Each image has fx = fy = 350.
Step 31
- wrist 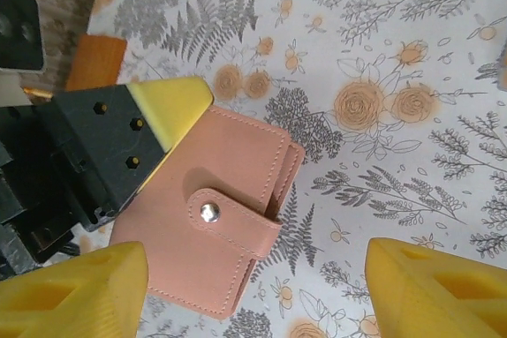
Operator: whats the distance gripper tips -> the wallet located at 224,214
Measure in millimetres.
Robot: 82
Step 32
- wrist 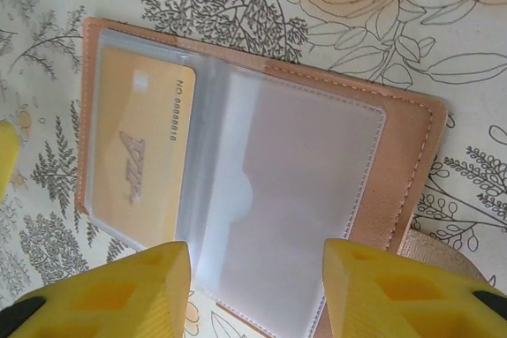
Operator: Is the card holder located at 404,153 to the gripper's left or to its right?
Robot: right
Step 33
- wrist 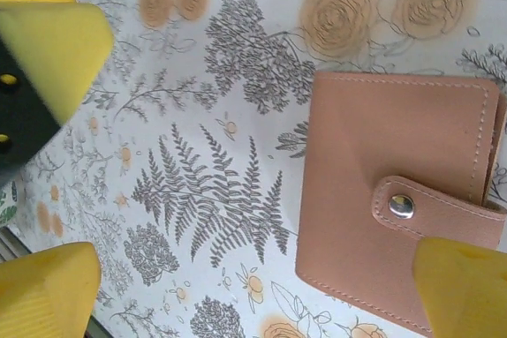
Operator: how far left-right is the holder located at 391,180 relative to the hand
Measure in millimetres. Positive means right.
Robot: 56
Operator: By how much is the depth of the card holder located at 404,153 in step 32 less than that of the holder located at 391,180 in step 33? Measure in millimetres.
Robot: 33
